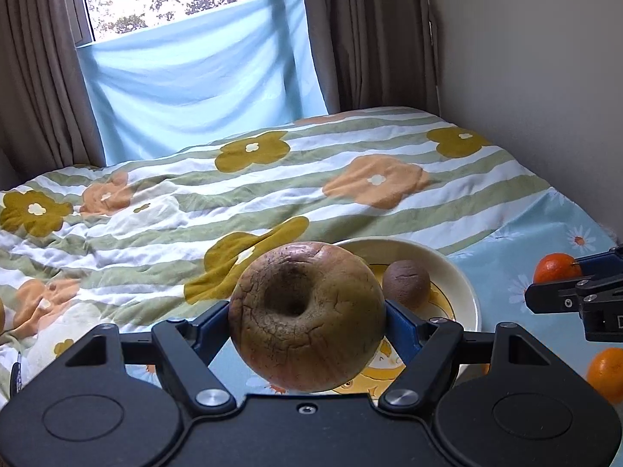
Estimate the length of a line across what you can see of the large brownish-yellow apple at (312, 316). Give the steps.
True size ≈ 6.5 cm
Opposite edges: (229, 325), (385, 309)
Size in pixels = √((385 - 229)² + (325 - 309)²) = 157 px
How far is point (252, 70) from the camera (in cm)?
135.5
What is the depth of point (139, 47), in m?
1.14
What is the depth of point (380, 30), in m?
1.19
